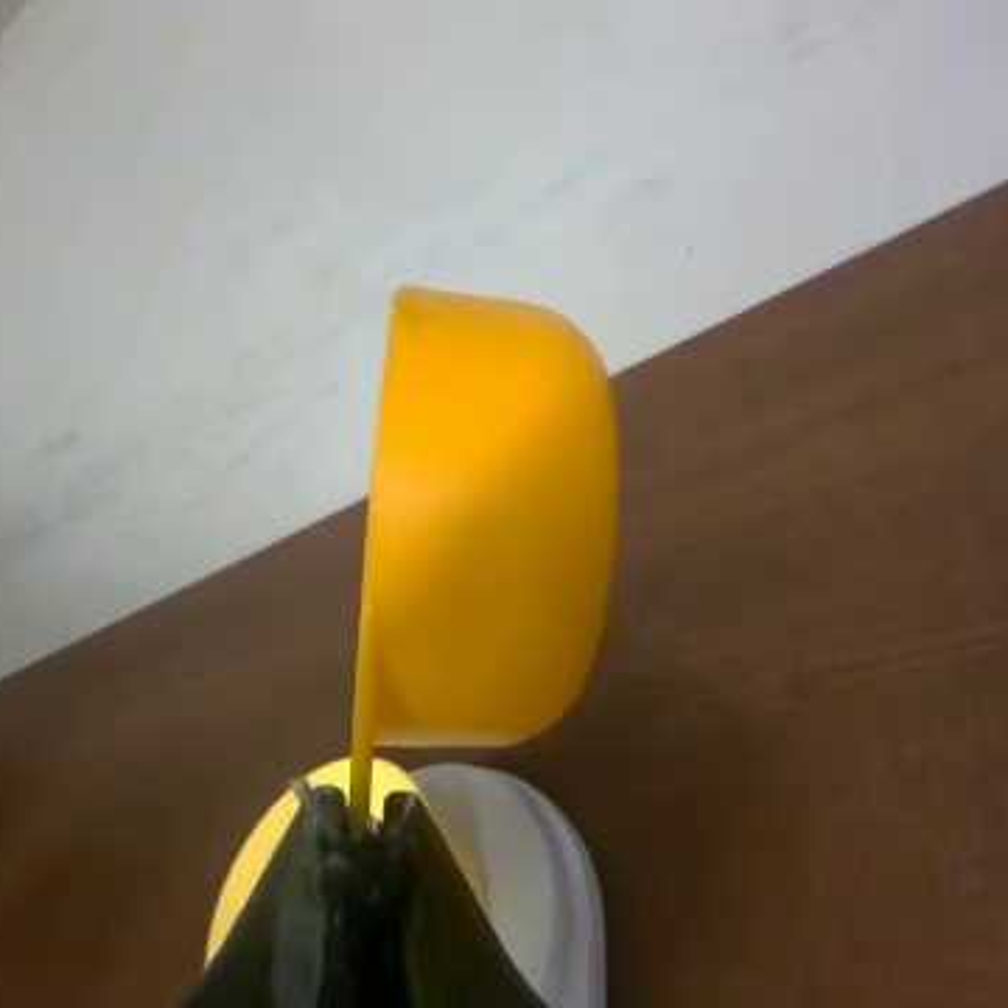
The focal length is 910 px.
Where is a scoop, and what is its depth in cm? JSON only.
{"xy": [491, 522], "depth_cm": 10.1}
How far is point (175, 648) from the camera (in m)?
0.748
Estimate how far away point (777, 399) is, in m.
0.459
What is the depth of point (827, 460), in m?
0.414
